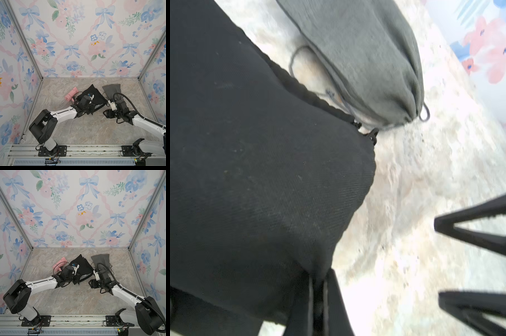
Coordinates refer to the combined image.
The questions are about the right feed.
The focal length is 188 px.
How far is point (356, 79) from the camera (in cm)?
23.3
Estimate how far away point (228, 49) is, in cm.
15.2
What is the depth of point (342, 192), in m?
0.119
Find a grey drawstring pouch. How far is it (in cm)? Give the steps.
Pixel: (366, 58)
Endpoints: (328, 71), (406, 20)
Span in pixels = sqrt((406 - 328)^2 + (71 - 20)^2) = 93 px
Real span ≈ 12.3 cm
Depth = focal length * real span / span in pixels = 188 * 12.3 / 93 = 24.9 cm
